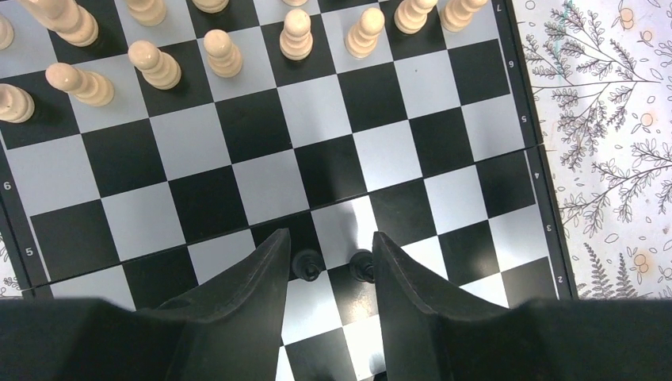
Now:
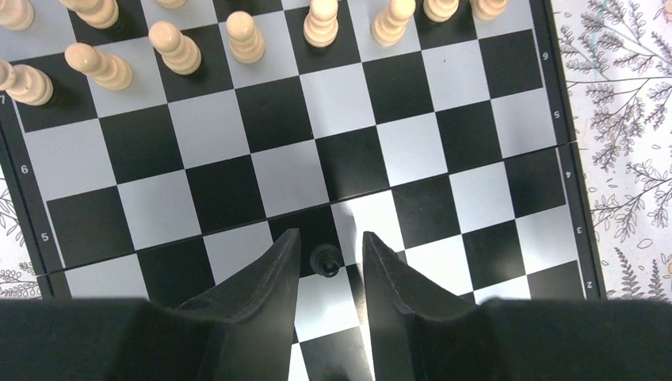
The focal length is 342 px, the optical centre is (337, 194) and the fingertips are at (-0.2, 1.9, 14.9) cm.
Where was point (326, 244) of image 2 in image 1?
[307, 249]
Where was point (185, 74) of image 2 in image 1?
[166, 89]
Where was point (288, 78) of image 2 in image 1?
[267, 90]
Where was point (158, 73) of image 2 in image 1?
[138, 89]
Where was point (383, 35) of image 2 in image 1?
[357, 48]
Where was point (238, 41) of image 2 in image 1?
[216, 57]
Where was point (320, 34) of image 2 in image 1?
[295, 48]
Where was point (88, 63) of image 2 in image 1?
[69, 82]
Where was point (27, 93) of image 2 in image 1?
[8, 111]
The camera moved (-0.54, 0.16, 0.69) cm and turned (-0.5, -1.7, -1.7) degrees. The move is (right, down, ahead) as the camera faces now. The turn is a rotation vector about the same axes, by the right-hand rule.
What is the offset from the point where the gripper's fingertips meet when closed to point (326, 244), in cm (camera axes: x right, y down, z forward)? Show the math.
Same point in image 1: (307, 249)
Lens distortion: small
With the camera's turn undone = (307, 249) rotated by (0.5, 1.7, 1.7) degrees = (316, 245)
Disparity in x = 316 - 326 = -10 px
Pixels from centre = 316 - 337 = -21 px
Depth = (focal length * move right - pixels from centre * move ahead) / disparity = (342 * (-0.54) - (-21) * 0.69) / (-10) = (-184.68 - (-14.49)) / (-10) = -170.19 / (-10) = 17.0 cm
Right of the camera = (x - centre x) * depth / focal length = (326 - 337) * 17.0 / 342 = -0.5 cm
Down from the camera = (y - centre y) * depth / focal length = (244 - 194) * 17.0 / 342 = 2.5 cm
From the fingertips = (right, down, depth) - fingertips = (-0.5, 2.5, 17.0) - (-0.2, 1.9, 14.9) = (-0.3, 0.6, 2.1) cm
Would the fingertips close on that exact spot? no
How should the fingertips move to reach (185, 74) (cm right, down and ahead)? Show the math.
Same point in image 1: (166, 89)
Lens distortion: small
With the camera's turn undone = (166, 89) rotated by (0.5, 1.7, 1.7) degrees = (181, 82)
Disparity in y = 82 - 74 = 8 px, too small to triangulate
Depth by eye ≈ 15.8 cm
Right of the camera = (x - centre x) * depth / focal length = (185 - 337) * 15.8 / 342 = -7.0 cm
Down from the camera = (y - centre y) * depth / focal length = (74 - 194) * 15.8 / 342 = -5.5 cm
From the fingertips = (right, down, depth) - fingertips = (-7.0, -5.5, 15.8) - (-0.2, 1.9, 14.9) = (-6.8, -7.4, 0.9) cm
Would the fingertips close on that exact spot? no
